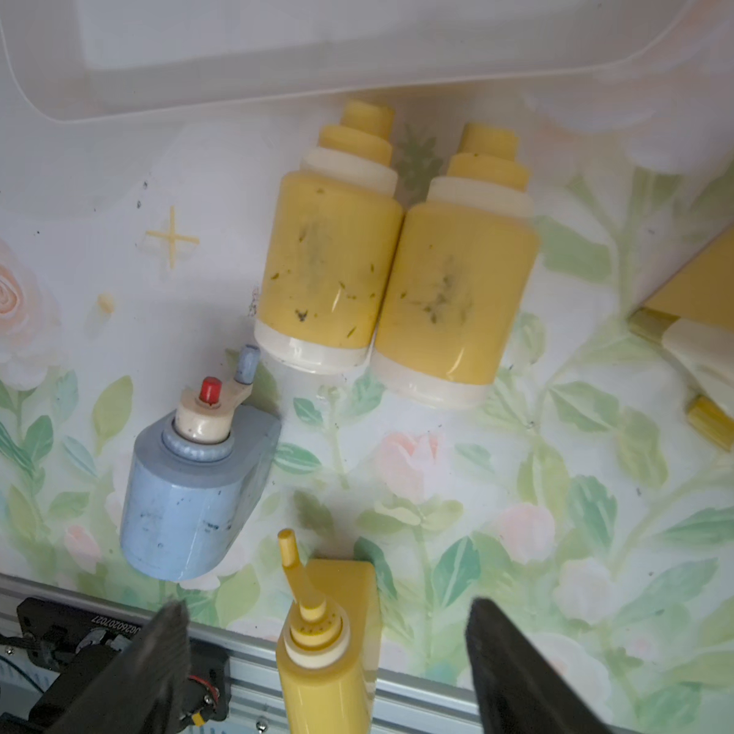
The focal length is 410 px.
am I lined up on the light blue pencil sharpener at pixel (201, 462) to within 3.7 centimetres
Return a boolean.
False
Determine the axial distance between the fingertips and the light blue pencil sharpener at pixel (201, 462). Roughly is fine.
Around 10 centimetres to go.
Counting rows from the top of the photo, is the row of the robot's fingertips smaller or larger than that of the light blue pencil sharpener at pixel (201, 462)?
The row number is larger for the robot's fingertips.
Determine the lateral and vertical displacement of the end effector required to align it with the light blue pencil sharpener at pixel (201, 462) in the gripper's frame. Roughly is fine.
Move 6 centimetres left and 3 centimetres down.
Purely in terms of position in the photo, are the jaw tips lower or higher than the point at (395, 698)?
In the photo, the jaw tips appear higher than the point at (395, 698).
